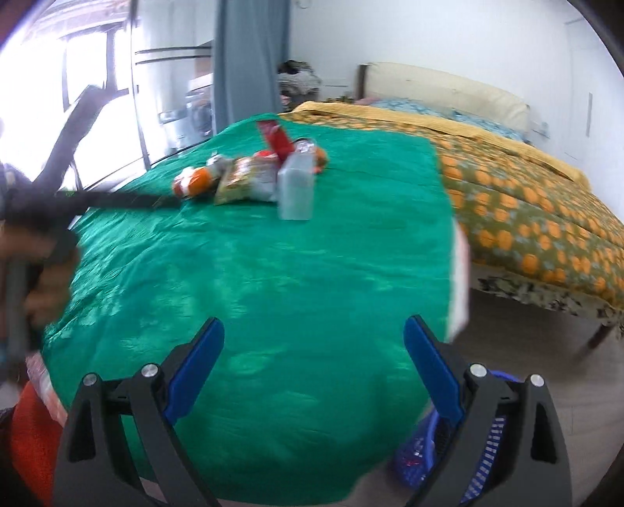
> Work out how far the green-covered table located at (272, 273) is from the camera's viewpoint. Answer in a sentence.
From where the picture was taken, the green-covered table located at (272, 273) is about 7.5 inches away.
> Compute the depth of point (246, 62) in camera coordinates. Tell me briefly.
Point (246, 62) is at a depth of 53.4 inches.
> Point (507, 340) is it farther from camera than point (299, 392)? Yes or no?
Yes
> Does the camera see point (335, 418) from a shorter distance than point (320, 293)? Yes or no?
Yes
